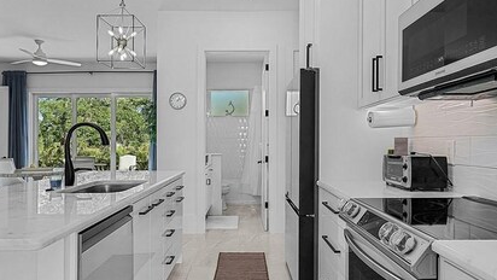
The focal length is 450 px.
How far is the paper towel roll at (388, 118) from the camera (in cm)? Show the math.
Edge pixels: (366, 120), (417, 115)
Real size ~ 32.1 cm
Apparent size = sqrt((417 - 366)**2 + (120 - 115)**2) = 51 px
Distance = focal length * real size / apparent size = 450 * 32.1 / 51 = 283.2 cm
